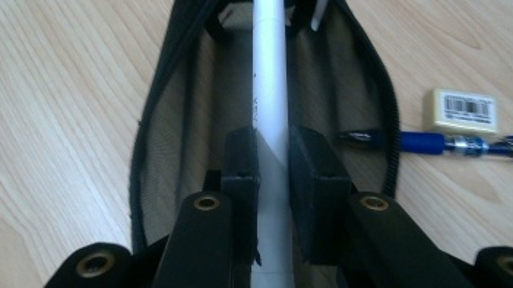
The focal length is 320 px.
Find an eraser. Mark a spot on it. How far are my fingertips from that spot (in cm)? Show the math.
Where the fingertips would meet: at (265, 158), depth ≈ 11.2 cm
Eraser: at (459, 111), depth ≈ 16.6 cm
Ahead = object depth - fingertip depth = 16.6 - 11.2 = 5.4 cm
Right of the fingertips ≈ 10.6 cm
Down from the fingertips ≈ -2.1 cm
Straight-line distance = √(ahead² + right² + down²) = √(5.4² + 10.6² + (-2.1)²) = 12.1 cm
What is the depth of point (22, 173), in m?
0.175
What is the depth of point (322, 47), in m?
0.181
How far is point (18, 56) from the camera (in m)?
0.198
